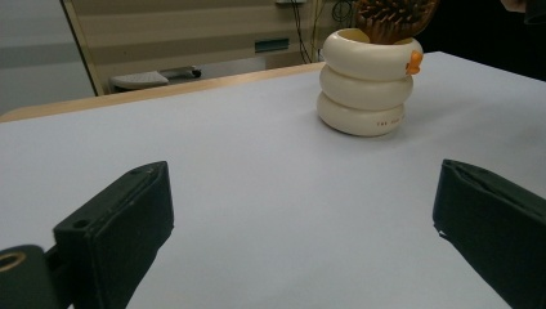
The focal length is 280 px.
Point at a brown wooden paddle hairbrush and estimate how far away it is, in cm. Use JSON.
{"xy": [392, 19], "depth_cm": 27.9}
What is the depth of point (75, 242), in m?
0.056
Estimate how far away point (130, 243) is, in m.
0.069
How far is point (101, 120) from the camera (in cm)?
33.4
